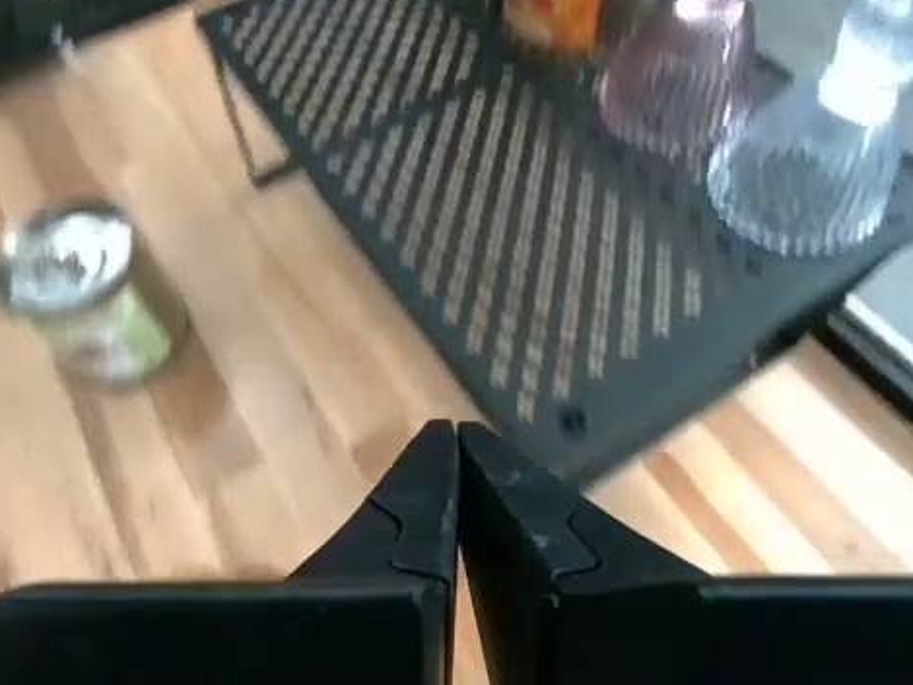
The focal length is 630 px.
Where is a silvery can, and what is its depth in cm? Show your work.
Position in the image: (57, 268)
Edges: (42, 211), (103, 379)
Size in pixels = √((103 - 42)² + (379 - 211)²) = 179 px
Real size ≈ 9.8 cm
Depth = focal length × real size / size in pixels = 630 × 9.8 / 179 = 34.5 cm
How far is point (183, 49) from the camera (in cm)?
55.1
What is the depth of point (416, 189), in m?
0.275
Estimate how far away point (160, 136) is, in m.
0.497
